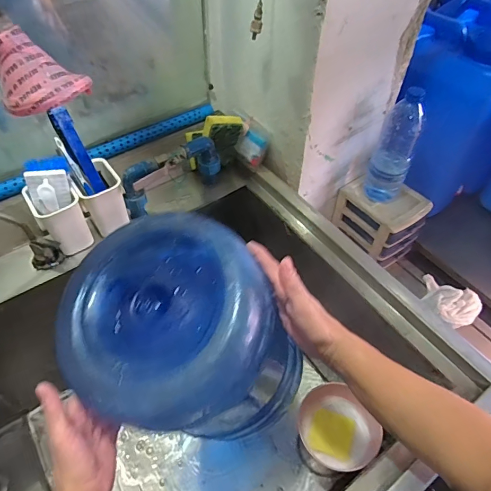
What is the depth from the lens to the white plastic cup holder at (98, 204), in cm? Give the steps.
Edge pixels: (91, 160), (129, 222)
Actual size across the line of sight ≈ 12.8 cm
Size in pixels = √((129 - 91)² + (222 - 160)²) = 73 px
Focal length ≈ 390 px
Depth = focal length × actual size / size in pixels = 390 × 12.8 / 73 = 68.4 cm
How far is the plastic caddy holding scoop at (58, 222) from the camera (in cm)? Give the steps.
Edge pixels: (23, 188), (92, 244)
Actual size across the line of sight ≈ 15.2 cm
Size in pixels = √((92 - 23)² + (244 - 188)²) = 89 px
Depth = focal length × actual size / size in pixels = 390 × 15.2 / 89 = 66.6 cm
